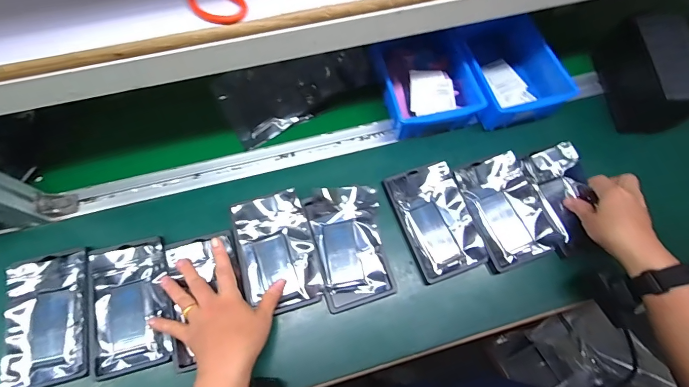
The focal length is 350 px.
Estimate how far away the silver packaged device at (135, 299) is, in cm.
44.0
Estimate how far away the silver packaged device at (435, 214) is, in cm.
49.3
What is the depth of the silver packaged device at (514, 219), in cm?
50.0
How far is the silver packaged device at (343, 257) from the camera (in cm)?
48.0
